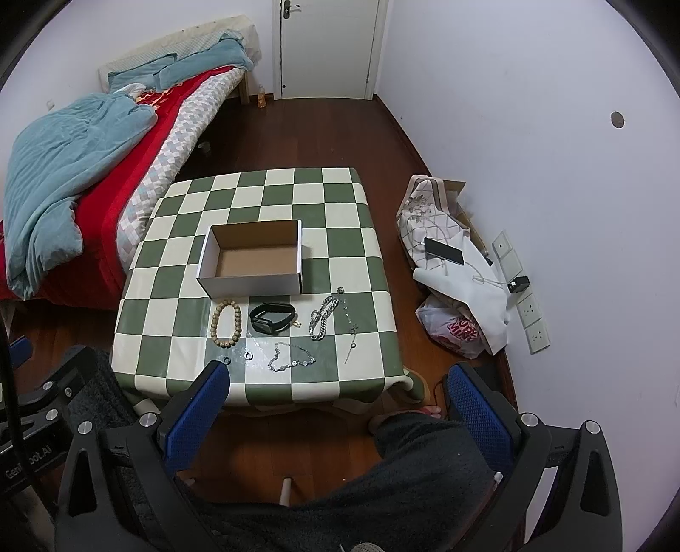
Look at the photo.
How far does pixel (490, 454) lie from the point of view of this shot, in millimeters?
65
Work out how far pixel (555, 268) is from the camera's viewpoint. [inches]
23.2
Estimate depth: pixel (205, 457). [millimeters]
644
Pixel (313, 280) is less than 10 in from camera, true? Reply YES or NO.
NO.
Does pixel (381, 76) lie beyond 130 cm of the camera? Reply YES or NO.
YES.
